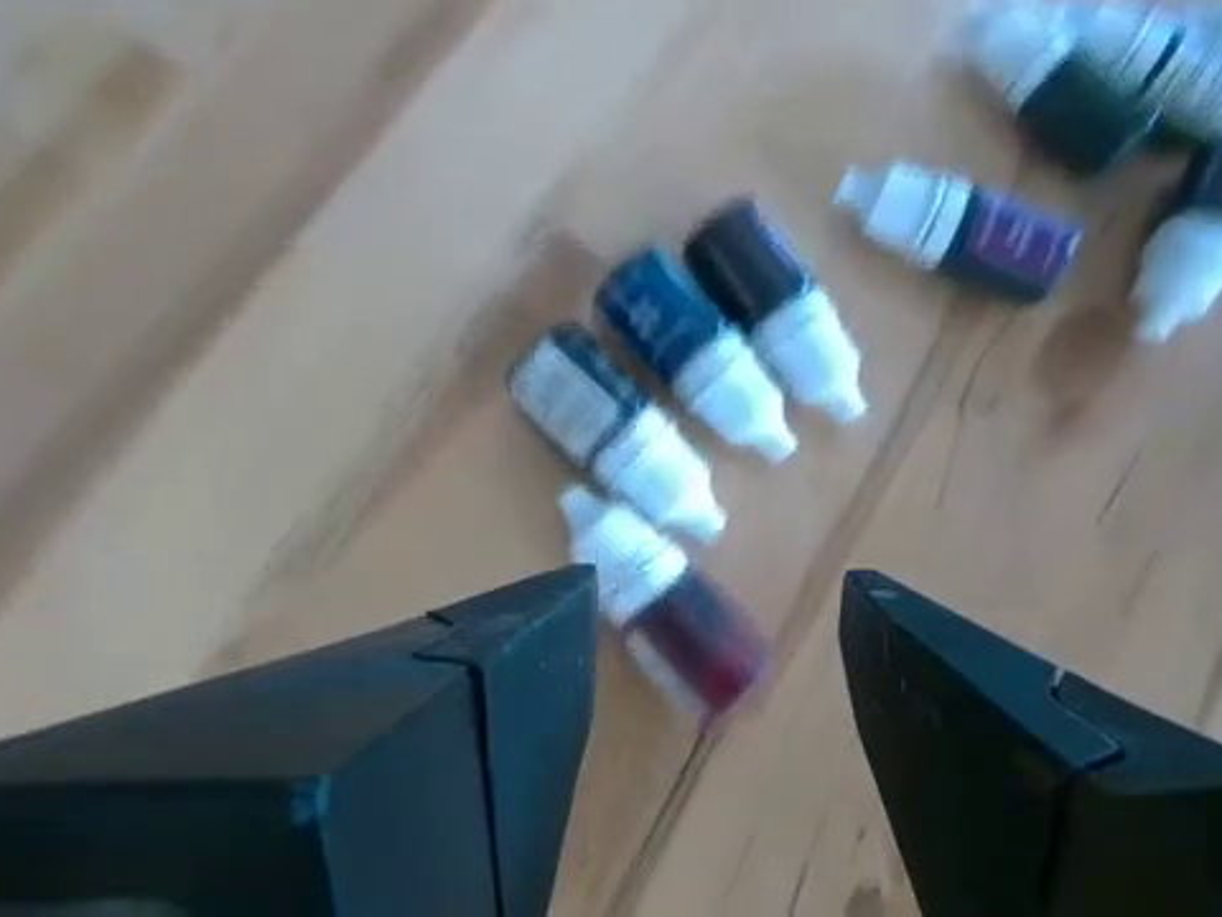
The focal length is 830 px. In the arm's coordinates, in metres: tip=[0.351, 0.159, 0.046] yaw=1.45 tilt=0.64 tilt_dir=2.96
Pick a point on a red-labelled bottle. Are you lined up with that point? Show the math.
Red-labelled bottle: at (701, 650)
Going straight down, the gripper lands at: (702, 625)
Gap right in the image ≈ -0.001 m
Gap up in the image ≈ -0.004 m
Image right, in the arm's axes = (cos(yaw), sin(yaw)) = (cos(1.45), sin(1.45)) = (0.121, 0.993)
Image up, in the arm's axes = (-sin(yaw), cos(yaw)) = (-0.993, 0.121)
Move = gap right × image right + gap up × image up = -0.001 × (0.121, 0.993) + (-0.004) × (-0.993, 0.121) = (0.004, -0.001) m
Target = tip + move = (0.351, 0.159) + (0.004, -0.001) = (0.355, 0.158) m
Length of the move = √(0.004² + (-0.001)²) = 0.004 m
Lined up (within 0.02 m)? 0.004 < 0.02, so yes
